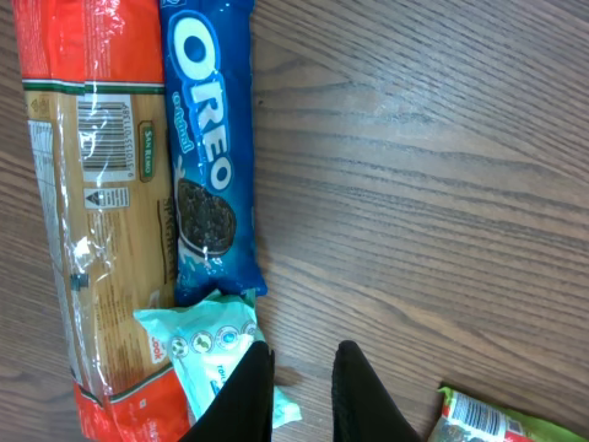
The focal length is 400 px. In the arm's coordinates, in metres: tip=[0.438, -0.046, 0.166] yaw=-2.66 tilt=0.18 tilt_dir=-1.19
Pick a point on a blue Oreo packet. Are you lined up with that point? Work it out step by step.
Blue Oreo packet: pixel (205, 25)
Where the gripper would land: (293, 200)
Gap right in the picture ≈ -0.044 m
Gap up in the picture ≈ 0.097 m
Picture right, in the arm's axes = (cos(yaw), sin(yaw)) = (cos(-2.66), sin(-2.66)) = (-0.886, -0.463)
Picture up, in the arm's axes = (-sin(yaw), cos(yaw)) = (0.463, -0.886)
Move = gap right × picture right + gap up × picture up = -0.044 × (-0.886, -0.463) + 0.097 × (0.463, -0.886) = (0.084, -0.066) m
New position = tip + move = (0.438, -0.046) + (0.084, -0.066) = (0.522, -0.112) m
Distance to move = √(0.084² + (-0.066)²) = 0.107 m
Lined up (within 0.02 m)? 0.107 ≥ 0.02, so no
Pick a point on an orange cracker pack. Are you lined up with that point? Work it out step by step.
Orange cracker pack: pixel (91, 59)
Where the gripper would land: (293, 200)
Gap right in the picture ≈ -0.097 m
Gap up in the picture ≈ 0.080 m
Picture right, in the arm's axes = (cos(yaw), sin(yaw)) = (cos(-2.66), sin(-2.66)) = (-0.886, -0.463)
Picture up, in the arm's axes = (-sin(yaw), cos(yaw)) = (0.463, -0.886)
Move = gap right × picture right + gap up × picture up = -0.097 × (-0.886, -0.463) + 0.080 × (0.463, -0.886) = (0.123, -0.026) m
New position = tip + move = (0.438, -0.046) + (0.123, -0.026) = (0.561, -0.072) m
Distance to move = √(0.123² + (-0.026)²) = 0.126 m
Lined up (within 0.02 m)? 0.126 ≥ 0.02, so no
